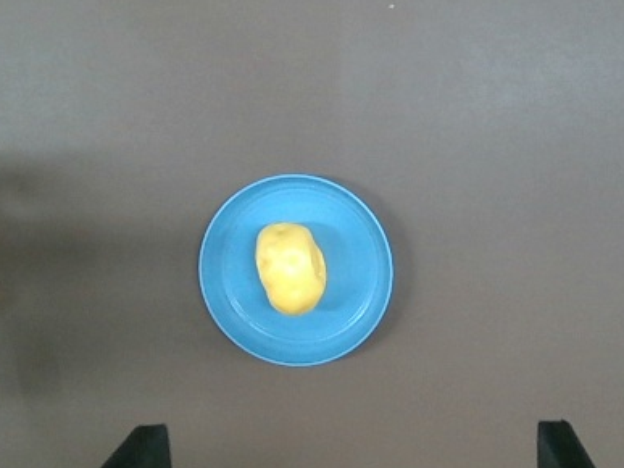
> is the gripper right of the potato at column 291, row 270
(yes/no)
Yes.
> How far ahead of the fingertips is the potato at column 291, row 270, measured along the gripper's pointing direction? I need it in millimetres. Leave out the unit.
431
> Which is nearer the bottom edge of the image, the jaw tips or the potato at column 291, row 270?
The jaw tips.
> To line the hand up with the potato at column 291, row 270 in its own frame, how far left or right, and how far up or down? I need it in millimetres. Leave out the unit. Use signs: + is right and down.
[-85, 52]
